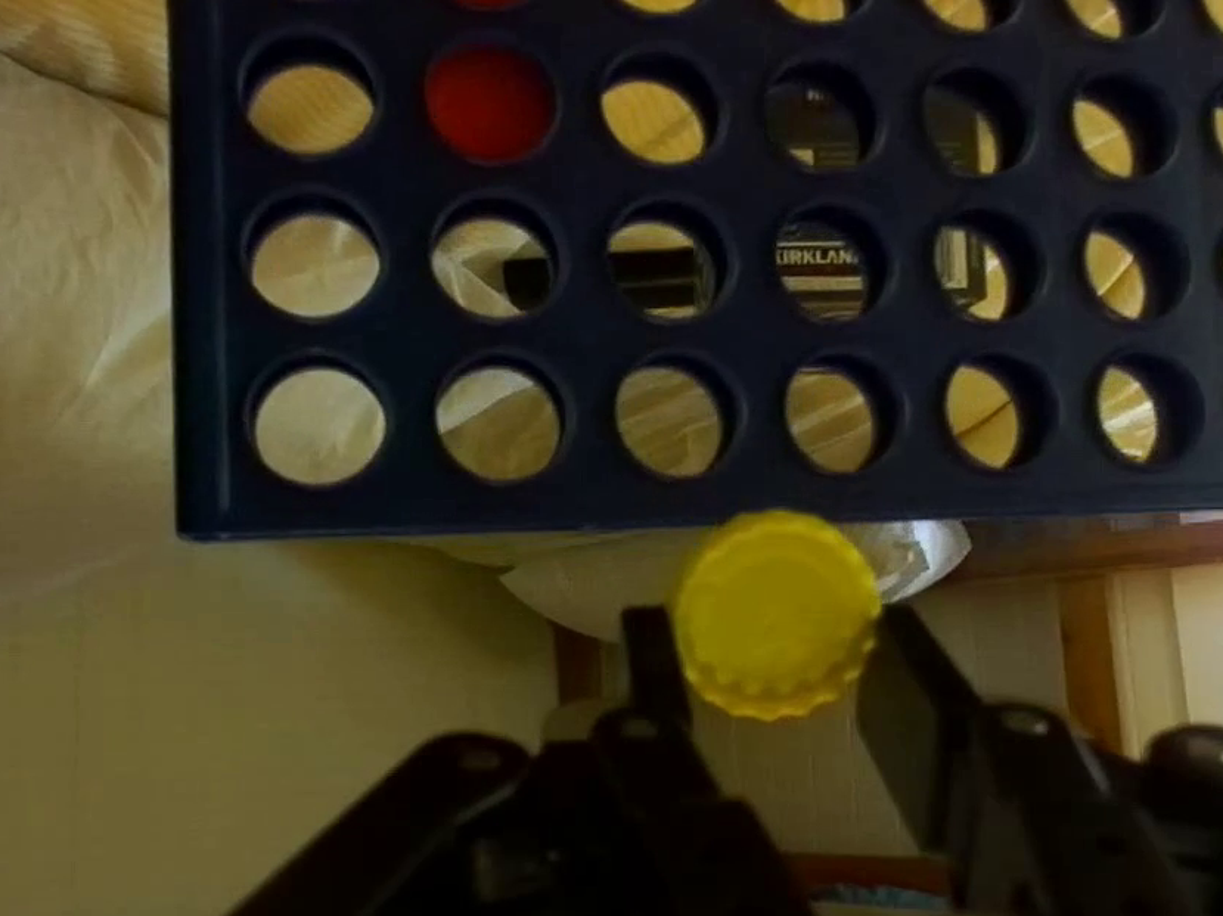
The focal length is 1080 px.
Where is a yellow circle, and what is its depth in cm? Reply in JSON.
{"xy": [778, 617], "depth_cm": 16.5}
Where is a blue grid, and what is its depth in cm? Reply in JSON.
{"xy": [751, 266], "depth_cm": 21.6}
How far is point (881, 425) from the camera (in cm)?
22.5
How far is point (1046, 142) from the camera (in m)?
0.23
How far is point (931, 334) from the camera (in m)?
0.22
